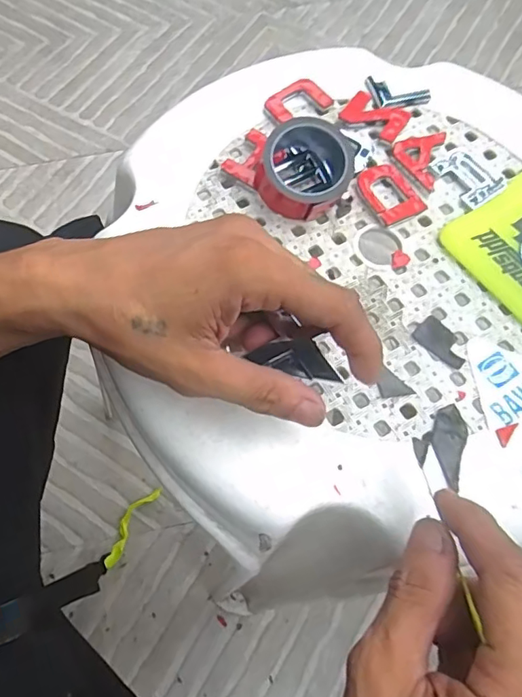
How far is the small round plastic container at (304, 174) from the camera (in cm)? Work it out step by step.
Edge pixels: (304, 117), (304, 220)
True size ≈ 5.7 cm
Size in the image = 220 − 117 = 103 px
Focal length ≈ 520 px
Distance = focal length × true size / size in the image = 520 × 5.7 / 103 = 28.8 cm
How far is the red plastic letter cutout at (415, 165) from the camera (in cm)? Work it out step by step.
Edge pixels: (428, 135), (428, 192)
True size ≈ 3.4 cm
Size in the image = 192 − 135 = 57 px
Distance = focal length × true size / size in the image = 520 × 3.4 / 57 = 31.0 cm
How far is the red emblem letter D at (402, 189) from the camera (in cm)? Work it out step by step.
Edge pixels: (368, 168), (406, 219)
True size ≈ 3.7 cm
Size in the image = √((406 − 368)² + (219 − 168)²) = 64 px
Distance = focal length × true size / size in the image = 520 × 3.7 / 64 = 30.1 cm
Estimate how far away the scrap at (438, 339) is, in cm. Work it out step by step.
Edge pixels: (418, 324), (463, 363)
True size ≈ 3.1 cm
Size in the image = √((463 − 418)² + (363 − 324)²) = 60 px
Distance = focal length × true size / size in the image = 520 × 3.1 / 60 = 26.9 cm
